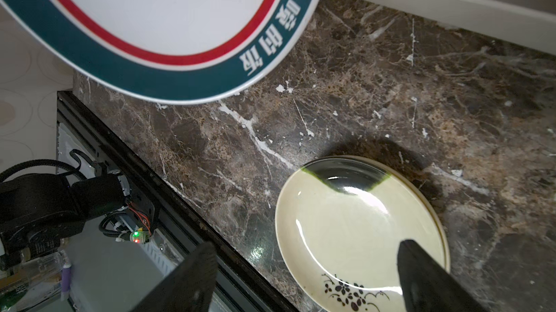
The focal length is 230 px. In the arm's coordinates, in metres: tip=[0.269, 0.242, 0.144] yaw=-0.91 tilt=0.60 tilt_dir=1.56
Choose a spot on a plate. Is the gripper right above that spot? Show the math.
Plate: at (349, 208)
Where the gripper would land: (367, 174)
Error right in the picture: about -0.019 m
Error up in the picture: about -0.039 m
Picture right, in the arm's axes = (cos(yaw), sin(yaw)) = (cos(-0.91), sin(-0.91)) = (0.614, -0.790)
Picture up, in the arm's axes = (-sin(yaw), cos(yaw)) = (0.790, 0.614)
Move = error right * picture right + error up * picture up = -0.019 * (0.614, -0.790) + (-0.039) * (0.790, 0.614) = (-0.042, -0.009) m
New position = tip + move = (0.269, 0.242) + (-0.042, -0.009) = (0.227, 0.233) m
Length of the move = sqrt((-0.042)^2 + (-0.009)^2) = 0.043 m
Lined up (within 0.02 m)? 0.043 >= 0.02, so no
